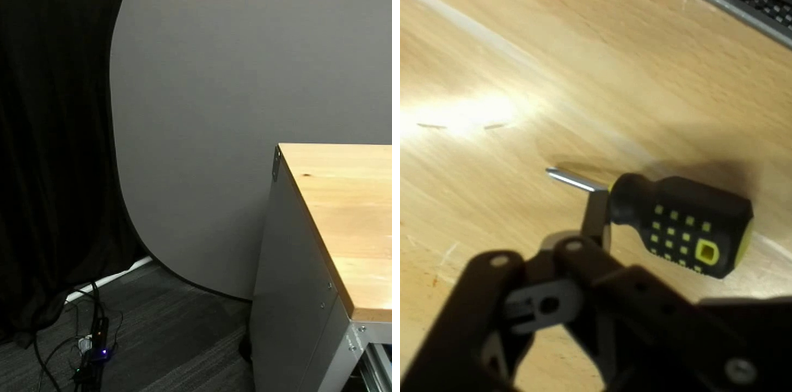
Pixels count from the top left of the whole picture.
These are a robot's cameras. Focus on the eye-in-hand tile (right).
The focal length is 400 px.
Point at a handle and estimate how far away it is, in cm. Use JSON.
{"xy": [690, 228], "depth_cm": 15.0}
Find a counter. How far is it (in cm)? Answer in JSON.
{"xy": [629, 92], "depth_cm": 17.1}
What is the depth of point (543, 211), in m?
0.214
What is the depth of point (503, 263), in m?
0.106
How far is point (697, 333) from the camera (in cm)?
7.6
